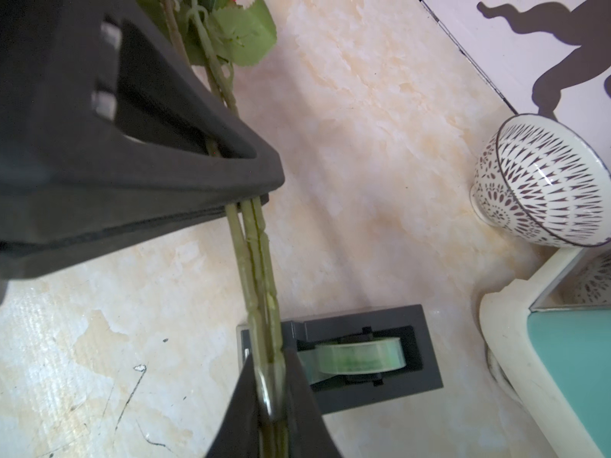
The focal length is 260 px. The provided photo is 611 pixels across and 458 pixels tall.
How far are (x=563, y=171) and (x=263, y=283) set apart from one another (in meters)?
0.33

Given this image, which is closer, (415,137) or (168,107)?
(168,107)

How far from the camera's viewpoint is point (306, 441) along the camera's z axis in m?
0.06

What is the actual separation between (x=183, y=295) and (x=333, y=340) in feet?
0.36

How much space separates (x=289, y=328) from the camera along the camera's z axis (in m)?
0.17

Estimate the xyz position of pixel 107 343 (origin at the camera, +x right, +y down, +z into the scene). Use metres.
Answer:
(-0.134, 0.072, 0.159)

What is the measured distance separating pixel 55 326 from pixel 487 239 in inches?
14.58

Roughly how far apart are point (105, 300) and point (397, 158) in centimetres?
28.4

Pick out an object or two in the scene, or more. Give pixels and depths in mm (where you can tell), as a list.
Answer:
- glossy clear curl (266,391)
- leaves (244,36): 124 mm
- stems (256,278): 86 mm

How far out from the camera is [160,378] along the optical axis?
0.16m

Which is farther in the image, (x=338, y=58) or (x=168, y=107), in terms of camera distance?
(x=338, y=58)

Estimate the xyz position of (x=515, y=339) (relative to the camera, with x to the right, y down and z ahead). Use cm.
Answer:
(15.3, 7.6, 21.5)

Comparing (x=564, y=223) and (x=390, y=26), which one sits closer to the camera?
(x=564, y=223)

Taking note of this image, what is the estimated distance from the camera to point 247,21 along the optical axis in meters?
0.12

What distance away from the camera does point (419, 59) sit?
336mm

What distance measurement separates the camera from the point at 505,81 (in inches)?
15.06

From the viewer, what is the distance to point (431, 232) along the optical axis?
0.26m

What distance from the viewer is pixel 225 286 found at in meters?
0.19
